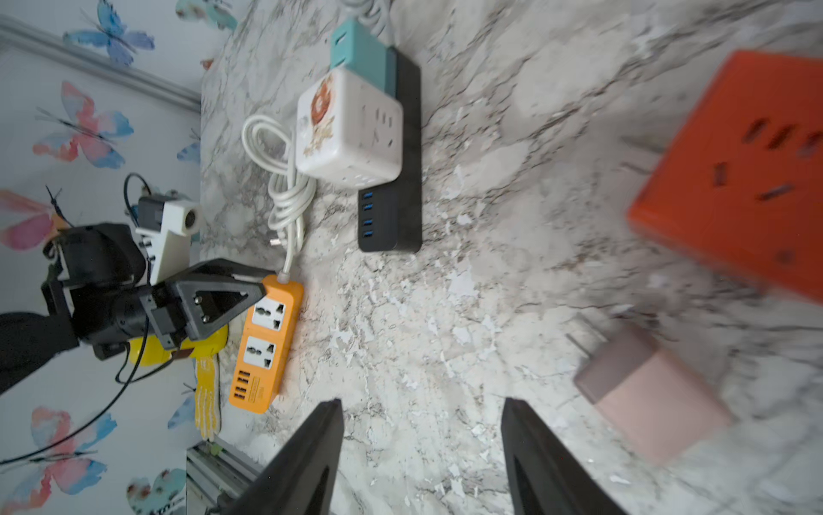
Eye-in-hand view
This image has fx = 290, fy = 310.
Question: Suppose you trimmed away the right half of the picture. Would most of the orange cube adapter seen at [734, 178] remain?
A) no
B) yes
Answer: A)

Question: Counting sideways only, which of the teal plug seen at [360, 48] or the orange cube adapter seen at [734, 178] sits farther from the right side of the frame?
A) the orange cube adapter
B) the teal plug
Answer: B)

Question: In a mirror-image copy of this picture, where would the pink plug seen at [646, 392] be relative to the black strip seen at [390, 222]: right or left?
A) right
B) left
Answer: B)

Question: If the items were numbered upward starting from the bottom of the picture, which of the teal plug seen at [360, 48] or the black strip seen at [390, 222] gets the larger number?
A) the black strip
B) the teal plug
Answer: B)

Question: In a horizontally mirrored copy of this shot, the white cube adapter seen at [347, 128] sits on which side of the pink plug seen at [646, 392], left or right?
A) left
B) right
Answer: B)

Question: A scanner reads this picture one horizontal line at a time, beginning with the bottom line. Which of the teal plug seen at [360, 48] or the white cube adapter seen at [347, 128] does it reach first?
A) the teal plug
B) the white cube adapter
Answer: B)

